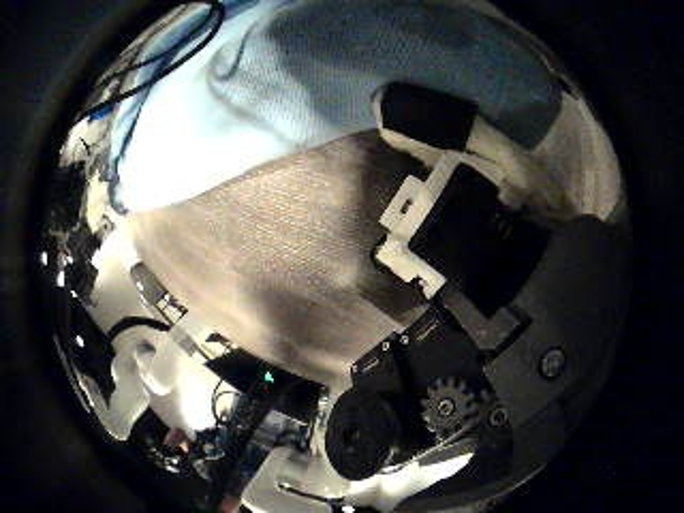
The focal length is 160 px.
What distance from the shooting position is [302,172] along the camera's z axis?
64 millimetres

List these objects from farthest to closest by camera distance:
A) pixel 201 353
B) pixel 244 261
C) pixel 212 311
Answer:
pixel 201 353 → pixel 212 311 → pixel 244 261

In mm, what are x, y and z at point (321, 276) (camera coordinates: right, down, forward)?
(-8, 14, 93)

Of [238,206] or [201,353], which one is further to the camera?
[201,353]

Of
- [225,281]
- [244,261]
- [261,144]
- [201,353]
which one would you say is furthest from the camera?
[201,353]

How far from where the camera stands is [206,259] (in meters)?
0.124

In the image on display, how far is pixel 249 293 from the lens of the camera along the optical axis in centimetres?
12.8

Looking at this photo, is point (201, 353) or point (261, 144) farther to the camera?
point (201, 353)

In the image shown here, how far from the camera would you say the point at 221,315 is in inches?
7.34

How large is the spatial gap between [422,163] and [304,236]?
0.062 m

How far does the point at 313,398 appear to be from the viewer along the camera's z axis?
0.367 meters

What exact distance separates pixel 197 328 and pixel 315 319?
1.478 ft

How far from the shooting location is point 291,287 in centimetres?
10.6

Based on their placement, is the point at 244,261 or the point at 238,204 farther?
the point at 244,261

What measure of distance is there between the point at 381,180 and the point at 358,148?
0.015 metres

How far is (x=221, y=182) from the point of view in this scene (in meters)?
0.074

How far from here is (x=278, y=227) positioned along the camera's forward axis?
0.083 m

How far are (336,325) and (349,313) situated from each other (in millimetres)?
21

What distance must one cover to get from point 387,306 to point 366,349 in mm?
60

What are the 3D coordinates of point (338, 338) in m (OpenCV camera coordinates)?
(0.002, 0.072, 0.125)

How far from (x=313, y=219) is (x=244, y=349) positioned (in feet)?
0.987

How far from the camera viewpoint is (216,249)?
11.1 centimetres

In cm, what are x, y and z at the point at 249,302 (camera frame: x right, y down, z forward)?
(-8.1, 4.7, 13.6)
